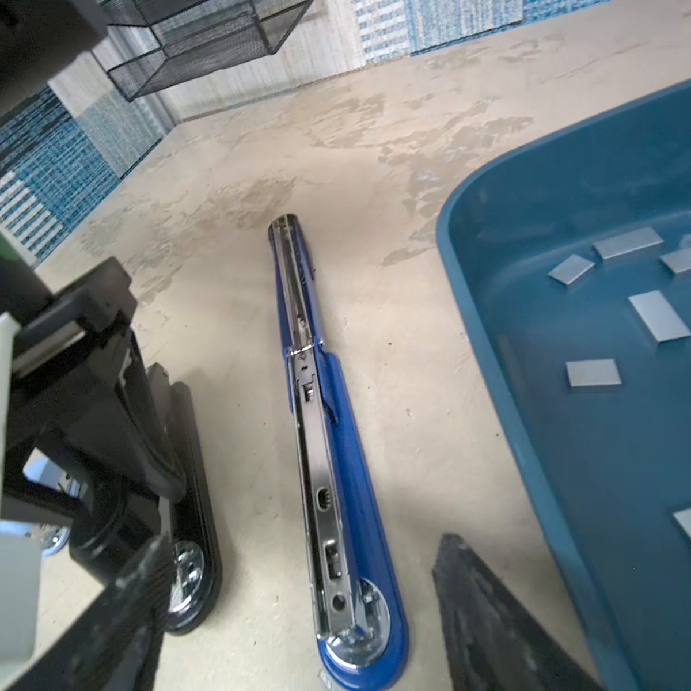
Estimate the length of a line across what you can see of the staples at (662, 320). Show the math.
Physical span ≈ 2.4 cm
Edges: (644, 293), (675, 339)
Span in the image = √((675 - 644)² + (339 - 293)²) = 55 px
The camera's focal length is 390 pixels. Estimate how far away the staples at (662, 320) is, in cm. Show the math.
Depth = focal length · physical span / span in the image = 390 · 2.4 / 55 = 17.0 cm
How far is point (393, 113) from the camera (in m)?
0.42
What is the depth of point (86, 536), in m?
0.15
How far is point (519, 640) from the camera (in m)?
0.06
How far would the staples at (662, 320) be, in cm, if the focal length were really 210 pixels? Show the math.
Depth = focal length · physical span / span in the image = 210 · 2.4 / 55 = 9.2 cm
